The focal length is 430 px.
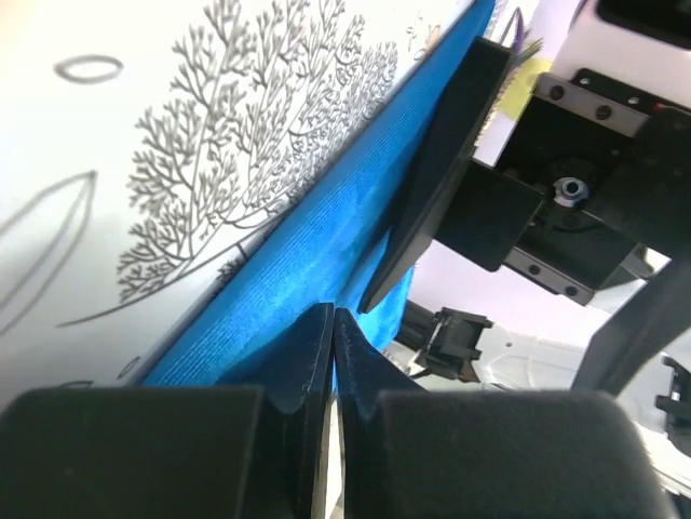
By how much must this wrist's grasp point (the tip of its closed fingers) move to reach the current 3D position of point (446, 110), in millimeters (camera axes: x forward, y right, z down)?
(20, 45, -79)

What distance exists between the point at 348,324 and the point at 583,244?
148 millimetres

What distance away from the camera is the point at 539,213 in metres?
0.208

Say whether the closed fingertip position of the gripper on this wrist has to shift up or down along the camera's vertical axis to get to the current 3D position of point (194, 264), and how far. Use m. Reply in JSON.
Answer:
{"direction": "up", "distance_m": 0.018}

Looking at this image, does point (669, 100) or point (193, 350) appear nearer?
point (193, 350)

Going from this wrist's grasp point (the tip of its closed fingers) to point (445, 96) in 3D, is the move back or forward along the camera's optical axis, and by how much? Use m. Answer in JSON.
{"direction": "forward", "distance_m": 0.020}

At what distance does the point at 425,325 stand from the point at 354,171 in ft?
1.639

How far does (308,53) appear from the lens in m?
0.066

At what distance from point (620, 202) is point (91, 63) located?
19.9 cm

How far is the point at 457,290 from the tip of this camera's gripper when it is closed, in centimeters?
76.5

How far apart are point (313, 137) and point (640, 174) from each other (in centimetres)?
15.3

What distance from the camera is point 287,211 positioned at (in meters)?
0.090

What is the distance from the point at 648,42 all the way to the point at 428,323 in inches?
17.87

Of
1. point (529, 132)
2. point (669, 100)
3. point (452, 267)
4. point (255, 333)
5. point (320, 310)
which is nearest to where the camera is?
point (255, 333)

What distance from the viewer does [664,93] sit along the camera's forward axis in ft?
0.530

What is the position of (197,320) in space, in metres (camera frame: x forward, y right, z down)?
(0.073, -0.024, 0.010)

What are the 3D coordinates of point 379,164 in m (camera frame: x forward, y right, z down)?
(0.120, 0.012, -0.028)

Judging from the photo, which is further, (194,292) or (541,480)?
(194,292)

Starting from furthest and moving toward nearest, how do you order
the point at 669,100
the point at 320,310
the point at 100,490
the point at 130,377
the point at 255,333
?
the point at 669,100 → the point at 320,310 → the point at 255,333 → the point at 130,377 → the point at 100,490

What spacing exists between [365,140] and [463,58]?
89 mm

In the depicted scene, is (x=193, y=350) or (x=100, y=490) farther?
(x=193, y=350)

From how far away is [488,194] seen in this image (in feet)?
0.670

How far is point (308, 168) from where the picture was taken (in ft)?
0.289

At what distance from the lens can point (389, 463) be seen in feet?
0.099

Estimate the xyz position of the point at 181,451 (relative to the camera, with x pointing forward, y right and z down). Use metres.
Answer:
(0.030, -0.011, 0.013)

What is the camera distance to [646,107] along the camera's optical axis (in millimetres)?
167

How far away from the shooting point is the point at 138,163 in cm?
4.5
